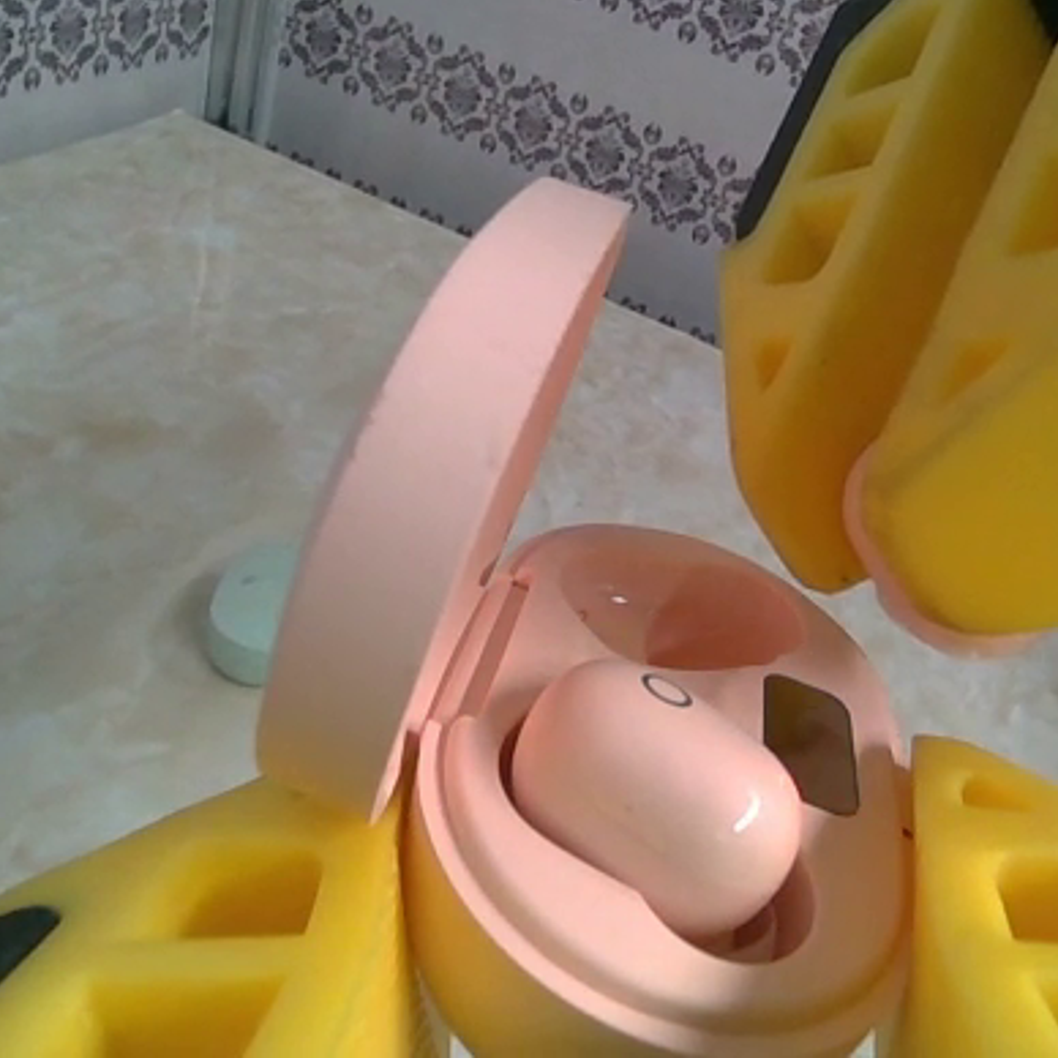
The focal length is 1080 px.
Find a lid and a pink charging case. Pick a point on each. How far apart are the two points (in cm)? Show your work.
Lid: pixel (432, 478), depth ≈ 6.6 cm
Pink charging case: pixel (418, 642), depth ≈ 6.7 cm
Gap across the image ≈ 1.0 cm
Depth gap = 6.7 − 6.6 = 0.1 cm
Total distance = √(gap across the image² + depth gap²) = √(1.0² + 0.1²) = 1.0 cm
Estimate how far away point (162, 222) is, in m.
0.66
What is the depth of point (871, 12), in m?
0.12
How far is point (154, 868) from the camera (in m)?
0.07
